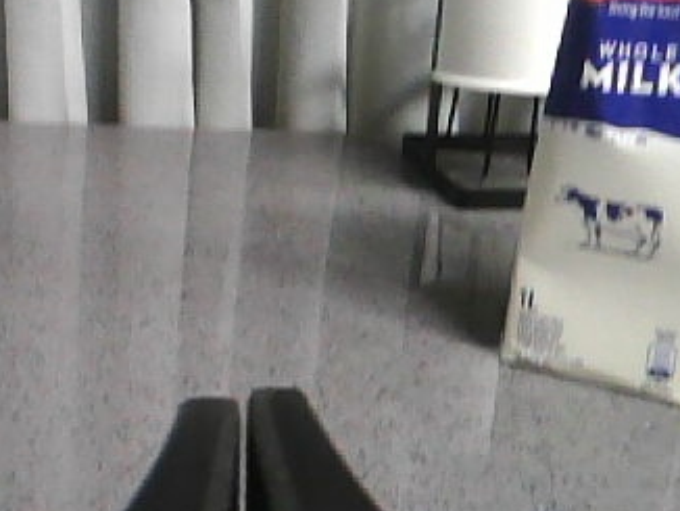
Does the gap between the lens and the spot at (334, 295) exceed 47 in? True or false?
False.
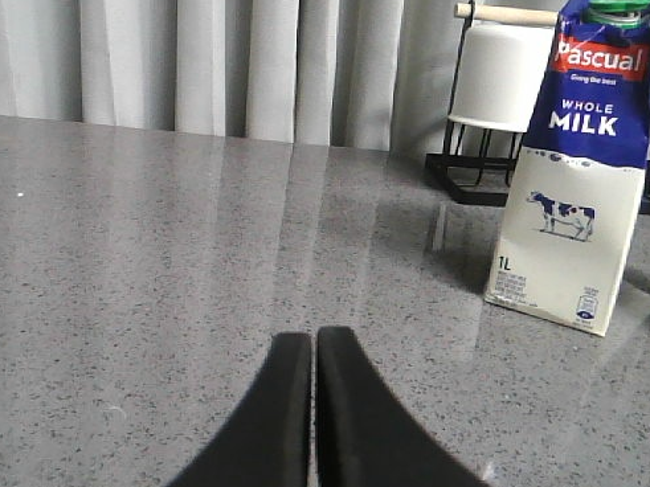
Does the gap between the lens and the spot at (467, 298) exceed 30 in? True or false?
False.
